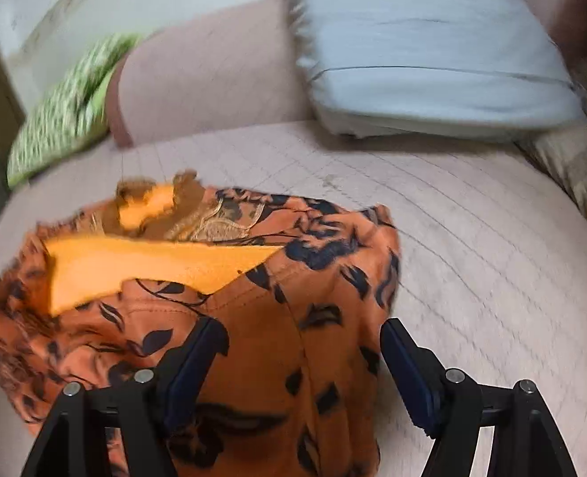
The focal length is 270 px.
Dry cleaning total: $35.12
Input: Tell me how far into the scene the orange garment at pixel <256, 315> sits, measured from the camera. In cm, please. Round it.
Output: I'd say 14 centimeters.
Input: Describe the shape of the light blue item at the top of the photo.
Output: It is roughly rectangular with rounded corners, like a soft, padded block.
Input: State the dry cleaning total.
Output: $35.12
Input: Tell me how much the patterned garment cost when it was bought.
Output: I can't tell what the garment cost from a photo.
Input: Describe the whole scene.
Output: A rust-orange garment with a dark leaf-like pattern lies on a pale, quilted-looking surface, with black gripper fingers on either side in the foreground. Behind it are several cushion-like items, including a light blue one and a green and white patterned one.
